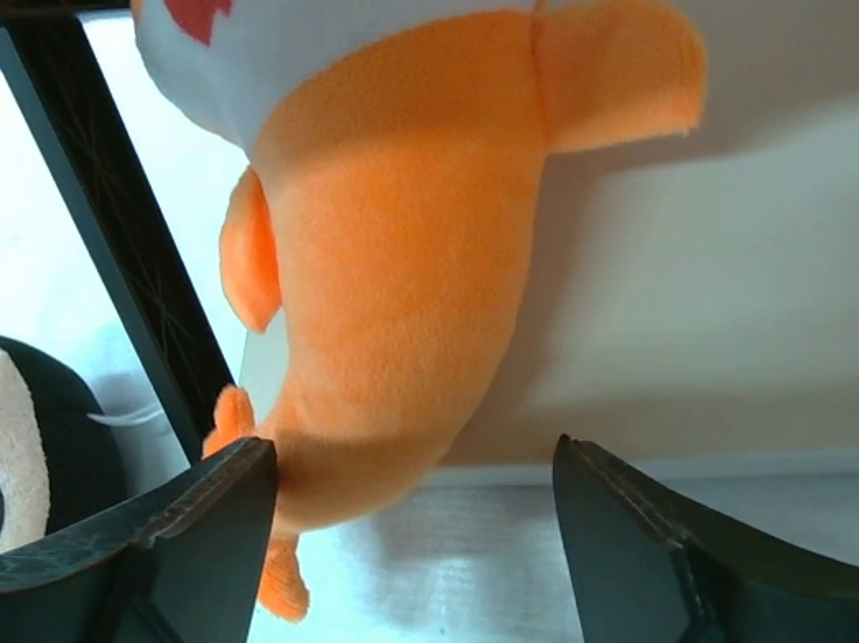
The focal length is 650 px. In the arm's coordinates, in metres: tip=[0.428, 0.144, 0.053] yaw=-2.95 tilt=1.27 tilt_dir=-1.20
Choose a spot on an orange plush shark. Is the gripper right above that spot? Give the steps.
Orange plush shark: pixel (397, 106)
Going straight down, the gripper lands at: (402, 444)
Error right in the picture: about 0.023 m
Error up in the picture: about 0.055 m
Picture right, in the arm's axes = (cos(yaw), sin(yaw)) = (cos(-2.95), sin(-2.95)) = (-0.982, -0.190)
Picture up, in the arm's axes = (-sin(yaw), cos(yaw)) = (0.190, -0.982)
Move = error right * picture right + error up * picture up = 0.023 * (-0.982, -0.190) + 0.055 * (0.190, -0.982) = (-0.012, -0.058) m
New position = tip + move = (0.428, 0.144) + (-0.012, -0.058) = (0.416, 0.086) m
Distance to move = sqrt((-0.012)^2 + (-0.058)^2) = 0.059 m
Lined up (within 0.02 m)? 0.059 >= 0.02, so no
